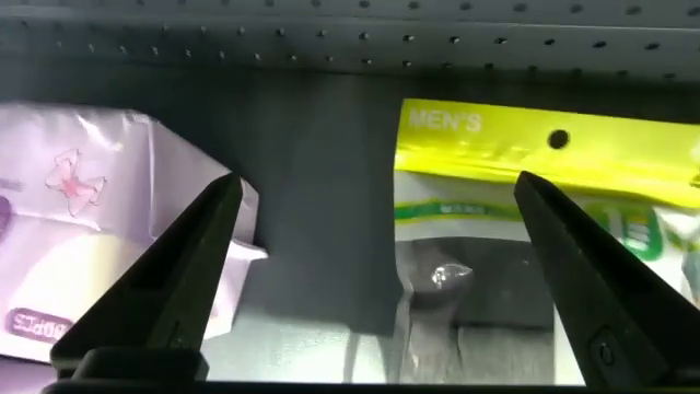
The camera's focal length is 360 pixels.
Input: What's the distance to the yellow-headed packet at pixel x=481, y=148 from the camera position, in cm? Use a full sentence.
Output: The depth of the yellow-headed packet at pixel x=481, y=148 is 18.5 centimeters.
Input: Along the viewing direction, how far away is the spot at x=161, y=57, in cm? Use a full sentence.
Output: The spot at x=161, y=57 has a depth from the camera of 25.5 centimeters.
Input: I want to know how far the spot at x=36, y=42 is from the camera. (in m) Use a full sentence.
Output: The estimated depth of the spot at x=36, y=42 from the camera is 0.270 meters.
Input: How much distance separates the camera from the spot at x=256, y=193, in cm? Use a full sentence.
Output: The distance from the camera to the spot at x=256, y=193 is 22.5 centimeters.
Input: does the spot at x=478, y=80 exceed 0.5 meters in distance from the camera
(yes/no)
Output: no
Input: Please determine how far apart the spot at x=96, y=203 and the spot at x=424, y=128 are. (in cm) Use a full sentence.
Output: The straight-line distance between the spot at x=96, y=203 and the spot at x=424, y=128 is 14.9 centimeters.
